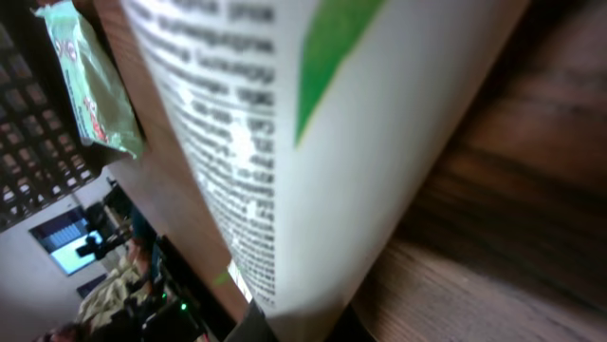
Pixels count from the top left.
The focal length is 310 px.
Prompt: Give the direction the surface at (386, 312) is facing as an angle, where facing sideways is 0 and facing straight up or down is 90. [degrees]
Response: About 90°.

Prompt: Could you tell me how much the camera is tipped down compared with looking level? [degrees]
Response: About 32°.

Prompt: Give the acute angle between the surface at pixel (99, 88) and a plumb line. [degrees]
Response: About 2°.

